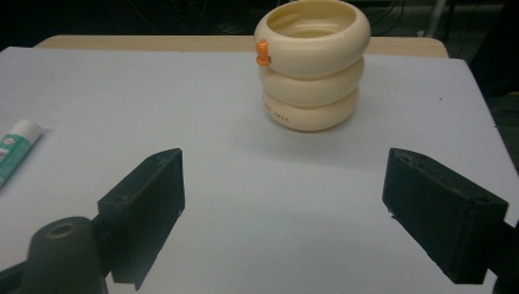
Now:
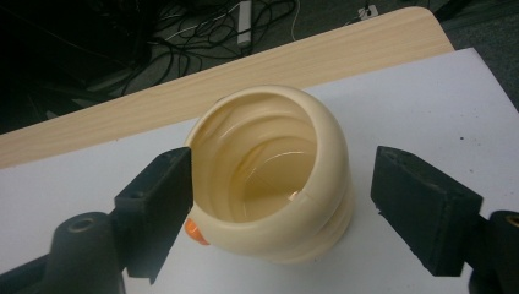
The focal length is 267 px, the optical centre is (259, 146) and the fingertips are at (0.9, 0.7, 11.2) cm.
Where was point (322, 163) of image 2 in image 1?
[358, 26]
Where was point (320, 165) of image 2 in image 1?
[356, 26]
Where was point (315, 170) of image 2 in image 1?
[352, 27]
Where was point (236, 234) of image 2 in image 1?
[289, 45]
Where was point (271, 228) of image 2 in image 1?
[316, 44]
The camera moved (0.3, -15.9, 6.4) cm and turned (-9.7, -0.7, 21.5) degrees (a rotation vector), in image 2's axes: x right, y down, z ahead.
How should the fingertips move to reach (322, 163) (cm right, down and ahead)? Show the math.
Match in image 1: (358, 26)
Lens distortion: small
Corrected for the turn = (358, 26) rotated by (9.7, 0.7, -21.5) degrees = (307, -66)
Parallax in y = -66 - 163 = -229 px
Pixels from centre = -66 - 146 = -212 px
Depth = (focal length × move down - pixels from centre × move ahead) / parallax = (267 × (-15.9) - (-212) × 6.4) / (-229) = (-4245.3 - (-1356.8)) / (-229) = -2888.5 / (-229) = 12.6 cm
Right of the camera = (x - centre x) × depth / focal length = (322 - 259) × 12.6 / 267 = 3.0 cm
Down from the camera = (y - centre y) × depth / focal length = (163 - 146) × 12.6 / 267 = 0.8 cm
From the fingertips = (right, down, depth) - fingertips = (3.0, 0.8, 12.6) - (0.9, 0.7, 11.2) = (2.1, 0.1, 1.4) cm
Between the fingers? maybe
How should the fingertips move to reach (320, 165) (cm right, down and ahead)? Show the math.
Match in image 1: (356, 26)
Lens distortion: small
Corrected for the turn = (356, 26) rotated by (9.7, 0.7, -21.5) degrees = (305, -66)
Parallax in y = -66 - 165 = -231 px
Pixels from centre = -66 - 146 = -212 px
Depth = (focal length × move down - pixels from centre × move ahead) / parallax = (267 × (-15.9) - (-212) × 6.4) / (-231) = (-4245.3 - (-1356.8)) / (-231) = -2888.5 / (-231) = 12.5 cm
Right of the camera = (x - centre x) × depth / focal length = (320 - 259) × 12.5 / 267 = 2.9 cm
Down from the camera = (y - centre y) × depth / focal length = (165 - 146) × 12.5 / 267 = 0.9 cm
From the fingertips = (right, down, depth) - fingertips = (2.9, 0.9, 12.5) - (0.9, 0.7, 11.2) = (2.0, 0.2, 1.3) cm
Between the fingers? maybe
